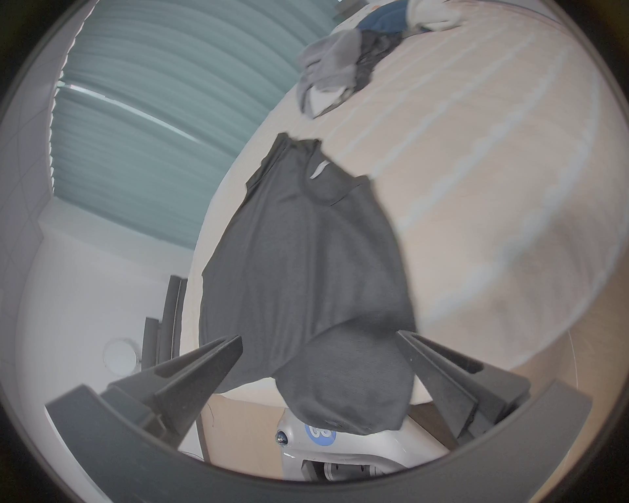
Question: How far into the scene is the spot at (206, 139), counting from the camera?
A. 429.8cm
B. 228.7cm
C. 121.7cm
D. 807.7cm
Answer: C

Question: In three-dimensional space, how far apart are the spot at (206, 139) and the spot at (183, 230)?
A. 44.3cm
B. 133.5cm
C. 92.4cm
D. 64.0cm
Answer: B

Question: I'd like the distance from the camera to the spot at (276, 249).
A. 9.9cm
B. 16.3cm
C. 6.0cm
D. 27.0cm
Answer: D

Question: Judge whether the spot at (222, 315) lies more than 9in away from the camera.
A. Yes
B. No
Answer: A

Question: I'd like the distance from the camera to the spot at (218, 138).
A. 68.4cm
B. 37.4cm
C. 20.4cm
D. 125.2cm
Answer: D

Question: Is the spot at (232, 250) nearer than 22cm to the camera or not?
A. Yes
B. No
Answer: B

